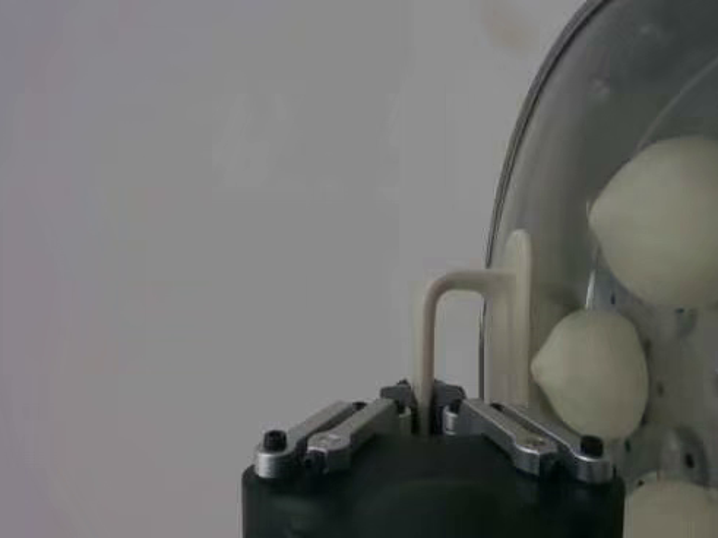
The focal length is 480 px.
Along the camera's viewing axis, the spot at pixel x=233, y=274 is 54.7 cm out.
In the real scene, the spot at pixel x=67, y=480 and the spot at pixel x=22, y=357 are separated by 14.2 cm, point to point.
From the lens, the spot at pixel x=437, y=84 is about 52.5 cm away.
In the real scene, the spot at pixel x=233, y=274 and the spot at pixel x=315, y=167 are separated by 14.8 cm, point to point.
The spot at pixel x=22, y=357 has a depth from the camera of 55.3 cm.
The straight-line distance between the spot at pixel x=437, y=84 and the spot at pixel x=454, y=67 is 2.5 cm.
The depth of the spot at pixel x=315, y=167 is 53.6 cm.
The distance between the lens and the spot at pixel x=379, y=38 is 52.9 cm.
